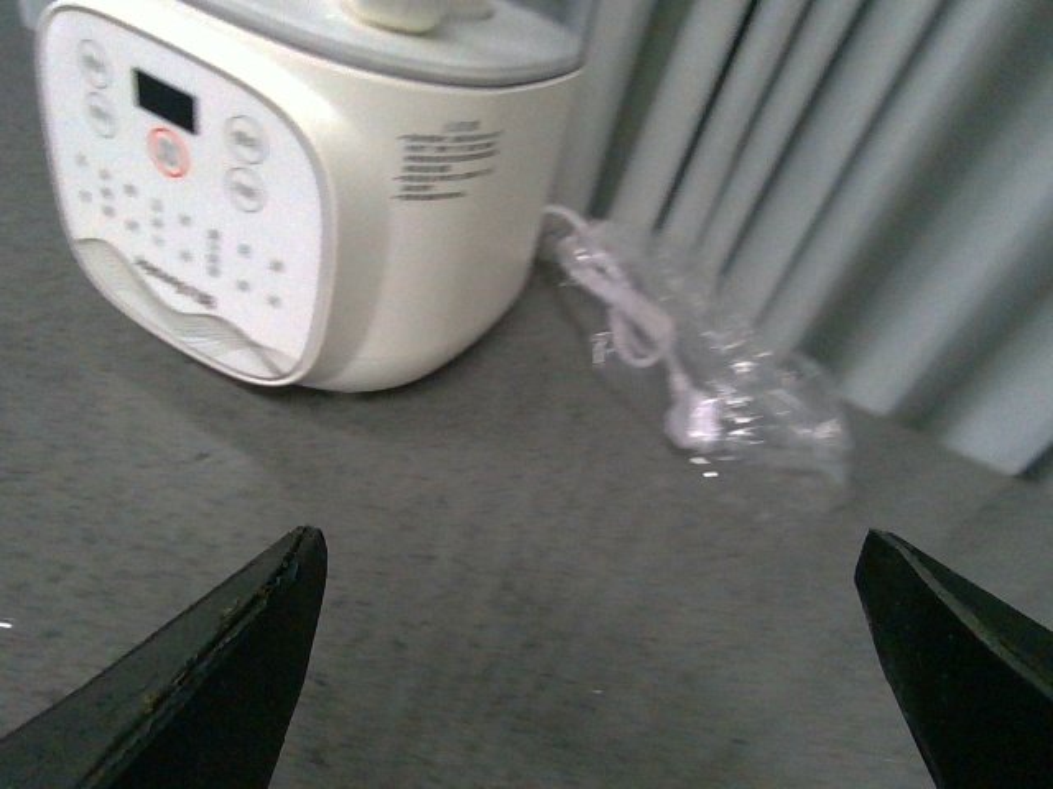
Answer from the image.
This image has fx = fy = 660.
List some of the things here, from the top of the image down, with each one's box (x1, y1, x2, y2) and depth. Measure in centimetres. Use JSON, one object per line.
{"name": "white curtain", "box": [571, 0, 1053, 473], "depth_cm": 40.3}
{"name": "white rice cooker", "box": [38, 0, 591, 391], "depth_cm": 23.2}
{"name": "power cord in plastic bag", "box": [540, 205, 851, 482], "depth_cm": 43.2}

